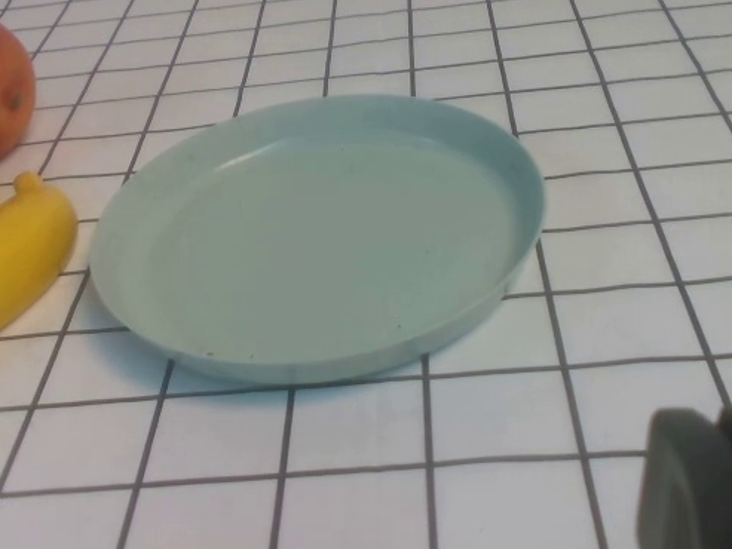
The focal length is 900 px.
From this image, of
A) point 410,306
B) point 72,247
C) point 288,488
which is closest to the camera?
point 288,488

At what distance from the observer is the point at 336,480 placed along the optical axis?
0.291m

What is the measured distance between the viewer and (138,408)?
1.081ft

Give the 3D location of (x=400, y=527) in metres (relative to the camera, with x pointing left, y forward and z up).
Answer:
(-0.010, 0.273, -0.077)

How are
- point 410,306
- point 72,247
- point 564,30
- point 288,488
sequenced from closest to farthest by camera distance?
point 288,488, point 410,306, point 72,247, point 564,30

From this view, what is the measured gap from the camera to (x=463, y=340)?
33.2 centimetres

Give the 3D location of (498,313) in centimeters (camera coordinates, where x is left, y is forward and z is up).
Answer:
(-5.0, 34.1, -1.5)

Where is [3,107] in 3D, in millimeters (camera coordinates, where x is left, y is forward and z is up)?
(183, 464, 84)

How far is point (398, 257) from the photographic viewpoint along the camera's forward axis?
372 mm

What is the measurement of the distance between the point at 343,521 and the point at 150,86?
1.111 feet

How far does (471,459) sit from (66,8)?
0.503m

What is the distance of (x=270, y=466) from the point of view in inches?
11.78

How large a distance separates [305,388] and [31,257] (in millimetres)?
137

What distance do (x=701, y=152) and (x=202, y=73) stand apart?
0.287 meters

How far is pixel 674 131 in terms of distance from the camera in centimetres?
42.4

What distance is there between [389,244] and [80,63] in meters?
0.295

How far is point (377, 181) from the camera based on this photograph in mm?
419

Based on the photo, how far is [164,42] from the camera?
22.91 inches

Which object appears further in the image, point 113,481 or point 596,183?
point 596,183

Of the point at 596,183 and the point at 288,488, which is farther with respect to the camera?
the point at 596,183

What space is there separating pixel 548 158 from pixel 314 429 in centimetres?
18.6

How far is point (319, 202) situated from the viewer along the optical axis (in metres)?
0.412

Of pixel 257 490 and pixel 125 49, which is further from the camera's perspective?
pixel 125 49
